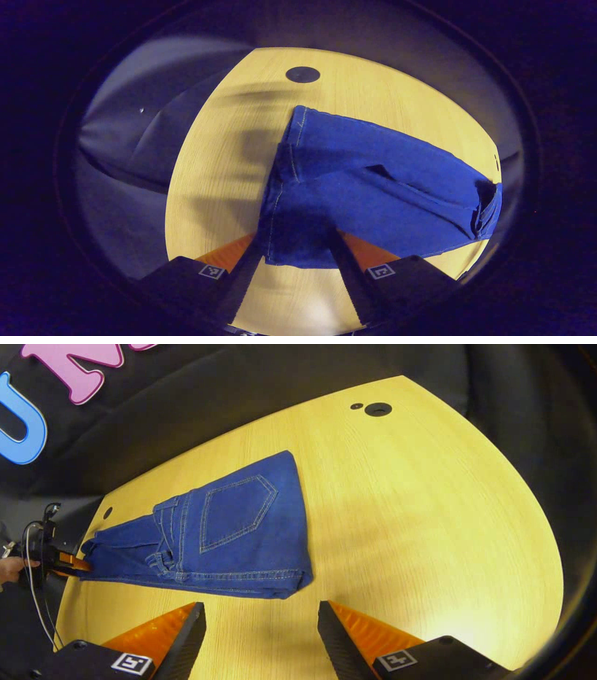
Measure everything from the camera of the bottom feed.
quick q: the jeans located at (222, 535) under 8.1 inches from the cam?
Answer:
No
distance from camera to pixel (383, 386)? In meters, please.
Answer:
About 0.439 meters
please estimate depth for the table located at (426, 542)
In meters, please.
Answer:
About 0.248 meters
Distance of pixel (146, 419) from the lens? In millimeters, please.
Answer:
About 407 millimeters
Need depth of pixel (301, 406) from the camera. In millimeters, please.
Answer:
About 485 millimeters
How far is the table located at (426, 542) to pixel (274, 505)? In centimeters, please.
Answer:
About 20.5 centimeters
